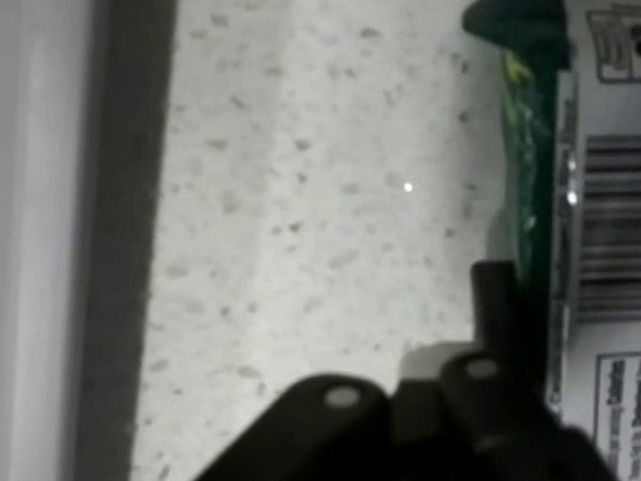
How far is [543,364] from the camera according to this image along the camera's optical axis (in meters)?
0.15

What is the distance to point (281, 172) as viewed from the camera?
0.536 feet

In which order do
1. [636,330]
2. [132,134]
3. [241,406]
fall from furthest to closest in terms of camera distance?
[241,406]
[132,134]
[636,330]

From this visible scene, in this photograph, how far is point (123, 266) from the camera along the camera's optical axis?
0.17 meters

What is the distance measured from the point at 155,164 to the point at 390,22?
0.151ft

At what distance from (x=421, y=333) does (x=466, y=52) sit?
53mm

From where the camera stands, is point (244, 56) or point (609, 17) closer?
point (609, 17)

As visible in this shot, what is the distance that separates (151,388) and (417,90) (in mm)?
74

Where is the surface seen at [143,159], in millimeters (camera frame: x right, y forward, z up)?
(-29, 163, 14)

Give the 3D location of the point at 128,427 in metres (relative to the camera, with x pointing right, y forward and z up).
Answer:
(-0.035, 0.183, -0.035)

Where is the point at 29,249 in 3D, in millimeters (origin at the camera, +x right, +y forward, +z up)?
(-44, 151, -1)

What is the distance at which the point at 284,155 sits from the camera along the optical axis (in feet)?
0.53

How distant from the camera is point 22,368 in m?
0.16

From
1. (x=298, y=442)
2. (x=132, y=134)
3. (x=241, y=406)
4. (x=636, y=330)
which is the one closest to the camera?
(x=298, y=442)

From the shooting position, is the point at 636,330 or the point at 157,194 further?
the point at 157,194

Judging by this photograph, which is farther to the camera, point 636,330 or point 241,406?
point 241,406

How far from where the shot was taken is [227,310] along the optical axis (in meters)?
0.17

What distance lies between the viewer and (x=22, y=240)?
150 mm

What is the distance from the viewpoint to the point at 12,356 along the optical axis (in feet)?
0.53

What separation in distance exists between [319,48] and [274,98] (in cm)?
1.1

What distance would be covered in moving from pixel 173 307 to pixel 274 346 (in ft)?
0.06

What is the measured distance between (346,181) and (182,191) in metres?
0.03

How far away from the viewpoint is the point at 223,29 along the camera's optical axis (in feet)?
0.51
